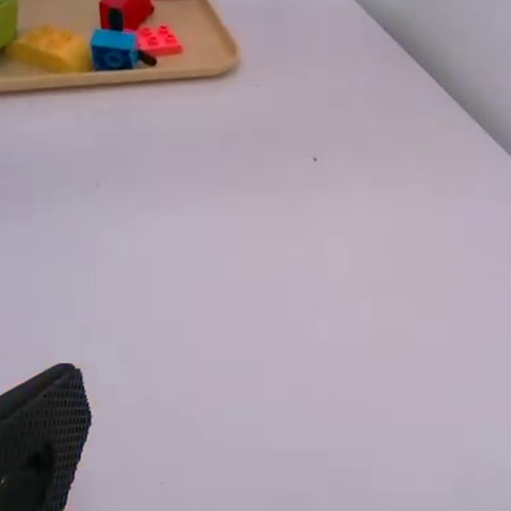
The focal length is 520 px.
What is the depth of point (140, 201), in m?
0.340
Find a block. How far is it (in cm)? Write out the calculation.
Pixel: (48, 48)
Edge pixels: (19, 38), (90, 60)
Apparent size = sqrt((90 - 19)^2 + (60 - 38)^2) = 74 px
Actual size: about 5.6 cm
Depth = focal length * actual size / apparent size = 520 * 5.6 / 74 = 39.4 cm
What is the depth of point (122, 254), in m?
0.307
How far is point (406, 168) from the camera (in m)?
0.422
